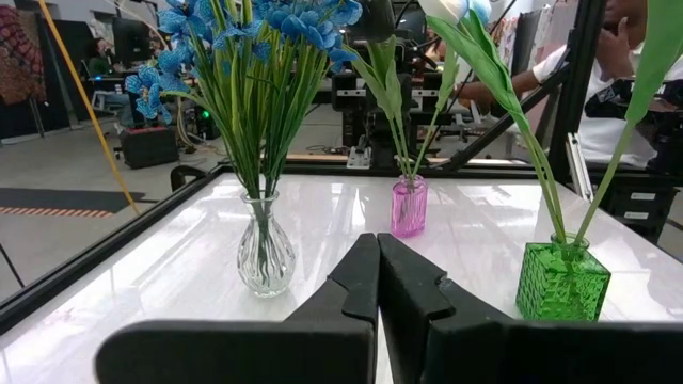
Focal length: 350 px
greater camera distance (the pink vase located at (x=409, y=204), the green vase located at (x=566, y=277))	the pink vase
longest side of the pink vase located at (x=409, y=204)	7.7 cm
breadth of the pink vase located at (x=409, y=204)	4.9 cm
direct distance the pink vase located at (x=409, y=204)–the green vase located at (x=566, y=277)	22.6 cm
